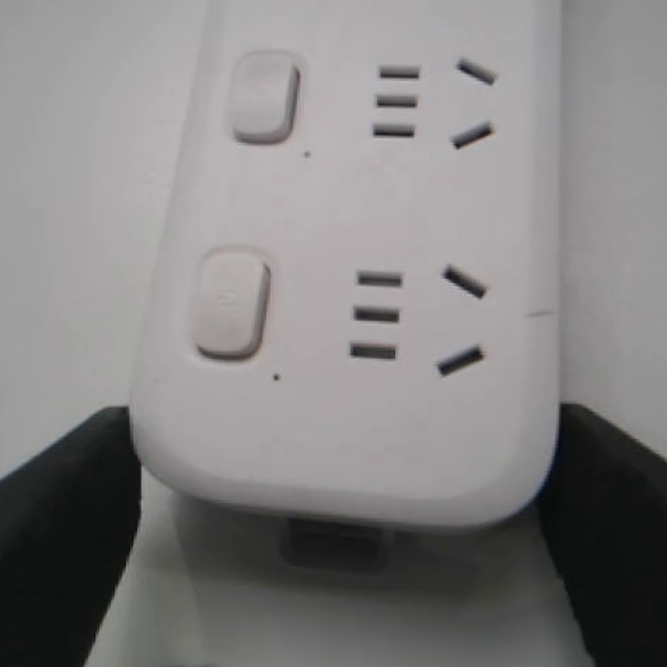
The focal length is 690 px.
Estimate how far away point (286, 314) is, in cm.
11.6
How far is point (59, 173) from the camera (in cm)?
16.6
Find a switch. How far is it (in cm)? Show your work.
Pixel: (265, 74)
Endpoints: (230, 93), (296, 100)
Size in pixels = √((296 − 230)² + (100 − 93)²) = 66 px
True size ≈ 1.3 cm
Depth = focal length × true size ÷ size in pixels = 690 × 1.3 ÷ 66 = 13.6 cm
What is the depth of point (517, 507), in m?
0.104
